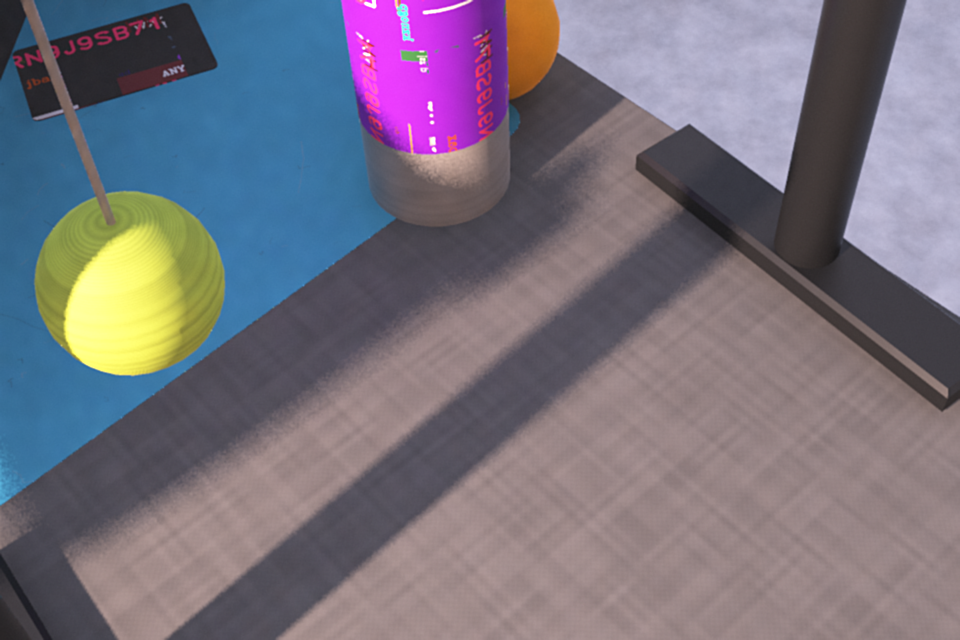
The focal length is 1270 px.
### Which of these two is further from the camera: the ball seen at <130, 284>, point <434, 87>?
Looks like point <434, 87>.

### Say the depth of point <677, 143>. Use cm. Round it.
Estimated at 53 centimetres.

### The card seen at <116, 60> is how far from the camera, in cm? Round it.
Close to 59 centimetres.

